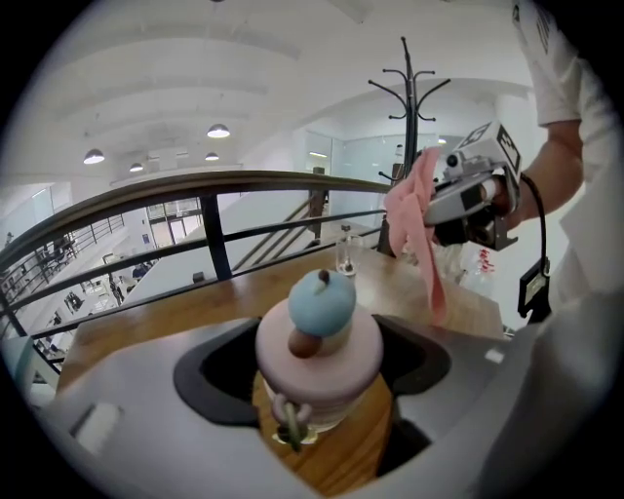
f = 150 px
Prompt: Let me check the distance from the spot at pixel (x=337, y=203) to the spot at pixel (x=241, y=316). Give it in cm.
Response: Straight line: 450.7 cm.

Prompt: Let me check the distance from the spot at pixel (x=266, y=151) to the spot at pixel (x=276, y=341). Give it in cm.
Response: Straight line: 460.9 cm.

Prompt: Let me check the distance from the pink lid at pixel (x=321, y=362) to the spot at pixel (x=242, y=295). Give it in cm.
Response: Straight line: 30.2 cm.

